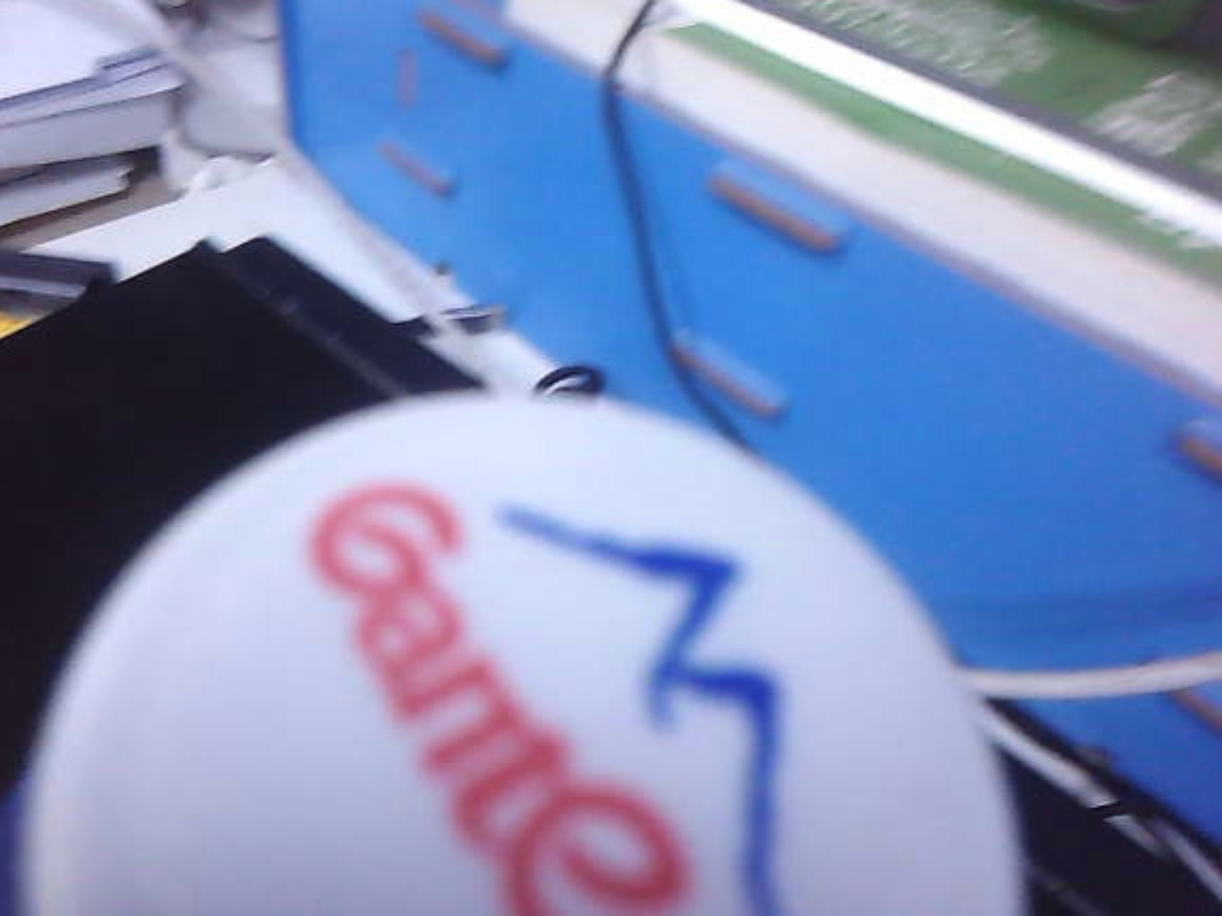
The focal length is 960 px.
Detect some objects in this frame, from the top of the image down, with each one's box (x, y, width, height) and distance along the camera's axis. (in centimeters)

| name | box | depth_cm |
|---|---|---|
| black cable | [533, 363, 73, 32] | 33.4 |
| white cable | [961, 650, 261, 49] | 19.6 |
| white cable | [980, 706, 136, 102] | 24.8 |

